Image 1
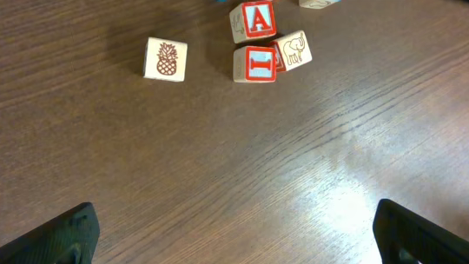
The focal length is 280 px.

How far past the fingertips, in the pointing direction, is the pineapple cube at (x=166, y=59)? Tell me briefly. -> That'd be 5.8 in.
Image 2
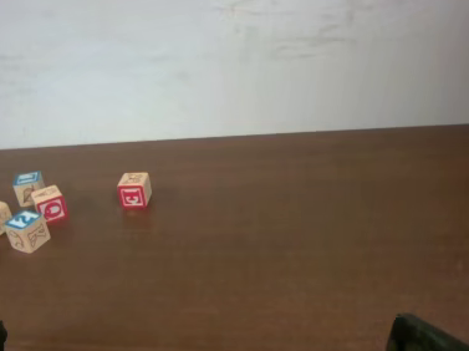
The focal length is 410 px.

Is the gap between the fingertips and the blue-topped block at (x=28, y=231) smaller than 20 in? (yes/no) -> Yes
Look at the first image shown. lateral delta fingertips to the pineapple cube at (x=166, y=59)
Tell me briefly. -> For the pineapple cube at (x=166, y=59): 2.2 in to the left.
